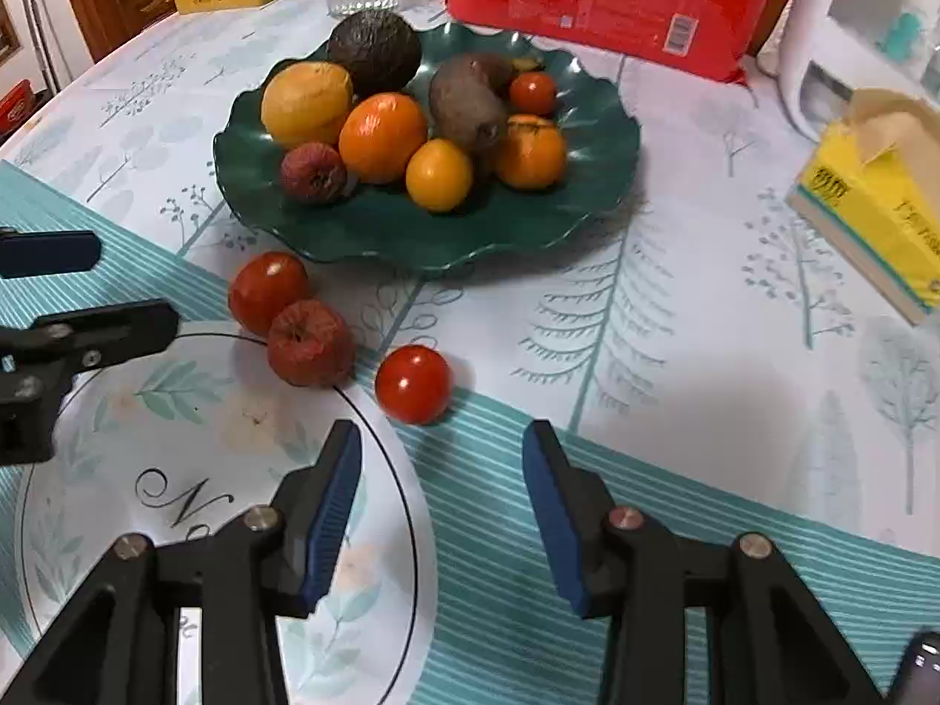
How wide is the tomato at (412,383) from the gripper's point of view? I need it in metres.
roughly 0.026 m
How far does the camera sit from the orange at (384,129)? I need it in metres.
The orange at (384,129) sits about 0.191 m away.
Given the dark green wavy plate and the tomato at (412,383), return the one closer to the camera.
The tomato is in front.
